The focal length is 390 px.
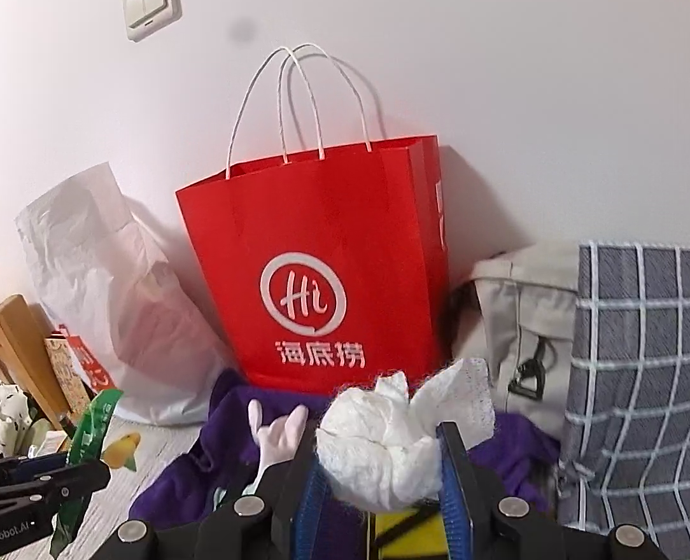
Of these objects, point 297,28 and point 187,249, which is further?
point 187,249

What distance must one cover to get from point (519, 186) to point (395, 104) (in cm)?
15.0

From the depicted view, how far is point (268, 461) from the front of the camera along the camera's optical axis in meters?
0.32

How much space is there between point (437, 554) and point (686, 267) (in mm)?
284

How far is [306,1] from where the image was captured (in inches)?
13.41

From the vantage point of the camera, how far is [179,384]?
1.366 feet

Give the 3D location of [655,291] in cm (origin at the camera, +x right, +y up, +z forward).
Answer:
(22.0, 0.0, 21.7)

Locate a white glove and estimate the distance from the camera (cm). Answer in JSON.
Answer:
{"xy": [278, 434], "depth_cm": 36.2}

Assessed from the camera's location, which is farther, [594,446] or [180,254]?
[180,254]

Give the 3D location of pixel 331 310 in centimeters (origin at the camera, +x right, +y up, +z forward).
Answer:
(-1.2, -2.8, 35.3)

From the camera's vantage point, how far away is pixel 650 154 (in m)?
0.30

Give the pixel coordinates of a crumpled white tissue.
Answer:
(393, 447)

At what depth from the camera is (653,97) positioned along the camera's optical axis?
273mm

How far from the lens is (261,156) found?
435 millimetres

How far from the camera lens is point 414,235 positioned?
0.30m

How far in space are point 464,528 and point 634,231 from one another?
0.41m

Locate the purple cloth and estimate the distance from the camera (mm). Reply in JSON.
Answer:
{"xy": [183, 479], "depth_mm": 329}

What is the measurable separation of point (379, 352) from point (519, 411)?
144 mm

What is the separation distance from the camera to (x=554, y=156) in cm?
34.1

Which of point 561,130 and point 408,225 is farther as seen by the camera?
point 561,130
